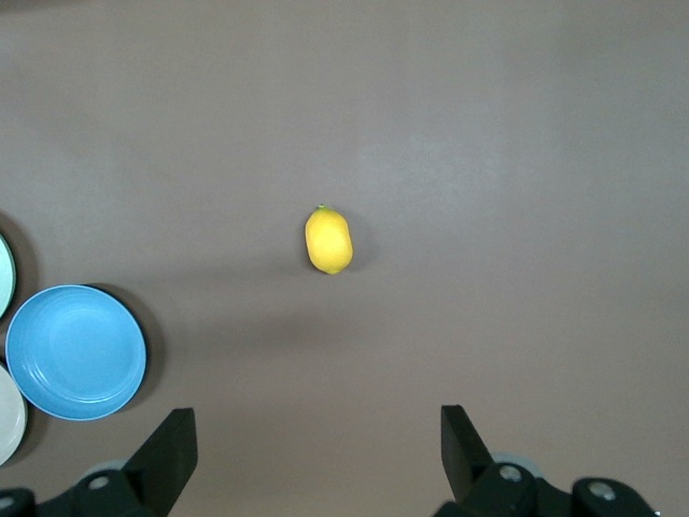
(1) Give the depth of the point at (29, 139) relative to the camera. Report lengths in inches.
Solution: Somewhere near 22.7 in.
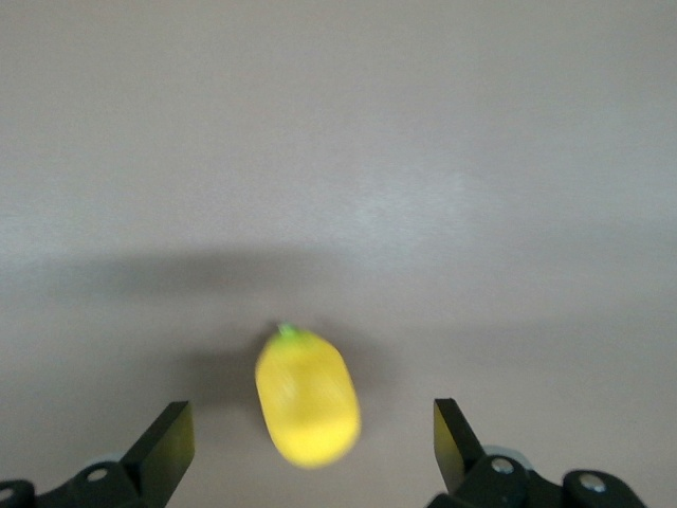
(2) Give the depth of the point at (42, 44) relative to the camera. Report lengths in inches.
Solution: Somewhere near 10.5 in.
